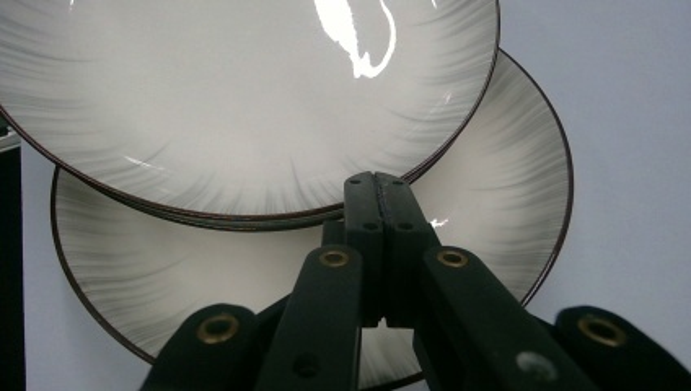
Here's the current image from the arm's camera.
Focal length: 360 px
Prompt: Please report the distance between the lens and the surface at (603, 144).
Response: Approximately 16.7 cm.

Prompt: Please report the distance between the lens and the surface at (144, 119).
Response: Approximately 15.8 cm.

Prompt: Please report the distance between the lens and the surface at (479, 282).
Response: Approximately 6.4 cm.

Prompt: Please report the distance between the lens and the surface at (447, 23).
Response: Approximately 16.0 cm.

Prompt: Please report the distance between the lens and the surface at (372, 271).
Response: Approximately 7.8 cm.

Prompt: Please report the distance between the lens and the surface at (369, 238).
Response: Approximately 7.7 cm.

